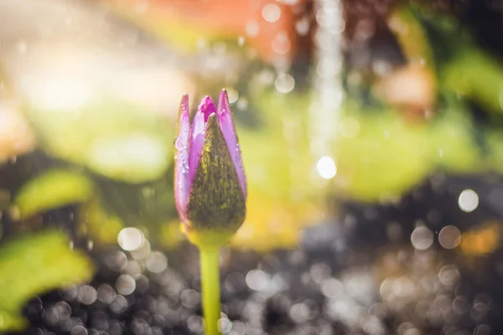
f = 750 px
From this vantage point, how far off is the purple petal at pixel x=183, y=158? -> Looks like 33 cm.
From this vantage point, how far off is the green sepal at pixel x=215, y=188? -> Looks like 33 cm.
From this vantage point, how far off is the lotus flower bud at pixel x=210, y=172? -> Looks like 33 cm.
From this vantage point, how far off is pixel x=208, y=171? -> Looks like 33 cm.
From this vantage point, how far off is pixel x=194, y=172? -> Looks like 33 cm.
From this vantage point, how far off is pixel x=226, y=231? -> Looks like 34 cm.
